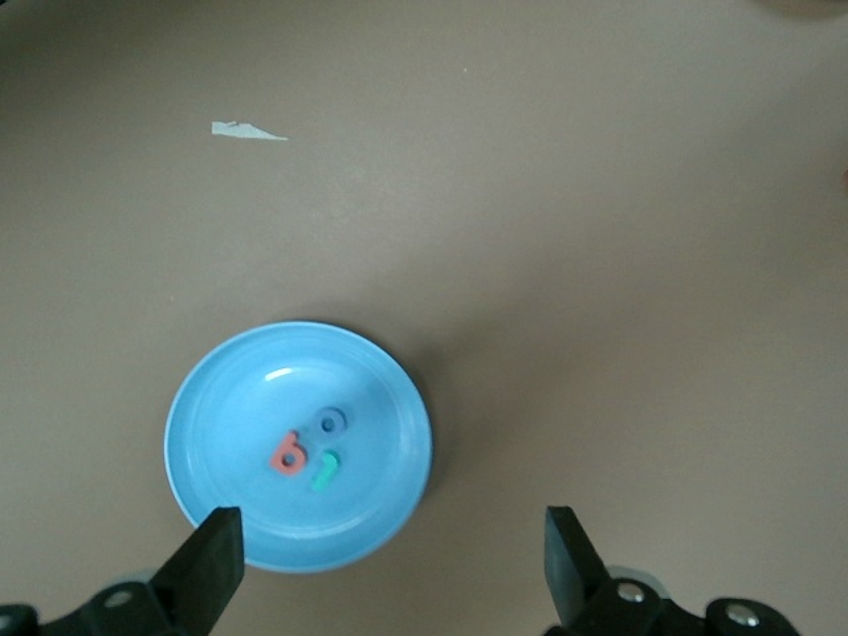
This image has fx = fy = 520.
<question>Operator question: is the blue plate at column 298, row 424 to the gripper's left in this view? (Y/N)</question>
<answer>Y</answer>
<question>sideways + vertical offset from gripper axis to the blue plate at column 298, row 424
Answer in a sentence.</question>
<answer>The in-plane displacement from the gripper axis to the blue plate at column 298, row 424 amounts to 9.2 cm left and 3.8 cm down.</answer>
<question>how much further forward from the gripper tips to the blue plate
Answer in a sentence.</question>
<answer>The approach-axis offset between the TCP and the blue plate is 23.7 cm.</answer>
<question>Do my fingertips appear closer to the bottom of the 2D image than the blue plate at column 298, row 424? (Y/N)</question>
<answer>Y.</answer>
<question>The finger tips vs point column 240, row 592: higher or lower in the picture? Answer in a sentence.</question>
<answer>The finger tips are higher in the picture.</answer>
